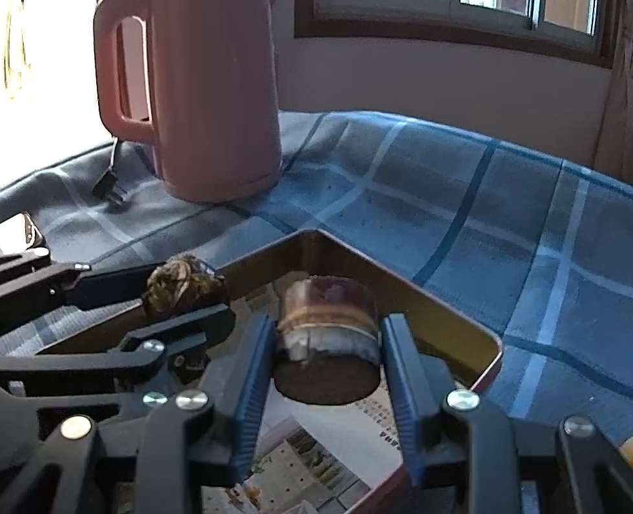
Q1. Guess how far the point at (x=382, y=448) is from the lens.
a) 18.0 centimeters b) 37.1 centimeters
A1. a

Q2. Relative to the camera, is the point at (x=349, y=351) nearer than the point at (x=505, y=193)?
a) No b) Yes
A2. b

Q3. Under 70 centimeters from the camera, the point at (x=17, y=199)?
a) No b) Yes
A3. b

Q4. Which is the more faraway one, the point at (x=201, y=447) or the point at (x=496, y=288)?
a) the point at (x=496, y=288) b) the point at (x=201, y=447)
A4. a

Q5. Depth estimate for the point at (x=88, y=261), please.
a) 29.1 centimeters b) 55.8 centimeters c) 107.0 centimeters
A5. a

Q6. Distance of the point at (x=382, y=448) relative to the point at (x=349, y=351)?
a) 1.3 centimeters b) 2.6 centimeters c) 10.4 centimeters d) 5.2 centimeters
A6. c

